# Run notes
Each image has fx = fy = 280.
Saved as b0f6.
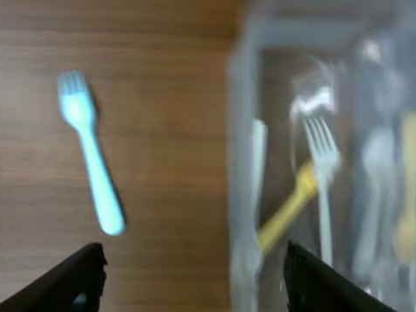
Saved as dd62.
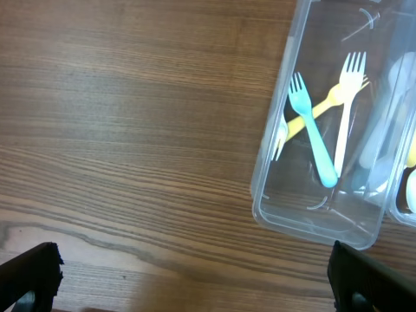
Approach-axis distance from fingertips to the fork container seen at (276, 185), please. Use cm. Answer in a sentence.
The approach depth from the fingertips to the fork container seen at (276, 185) is about 26.1 cm.
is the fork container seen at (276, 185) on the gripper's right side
Yes
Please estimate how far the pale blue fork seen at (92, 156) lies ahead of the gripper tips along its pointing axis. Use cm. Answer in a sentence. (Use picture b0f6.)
The approach depth from the fingertips to the pale blue fork seen at (92, 156) is about 16.8 cm.
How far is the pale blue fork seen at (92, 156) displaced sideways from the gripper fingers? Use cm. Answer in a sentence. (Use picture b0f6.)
The arm's lateral step to align the jaws with the pale blue fork seen at (92, 156) is 9.8 cm to the left.
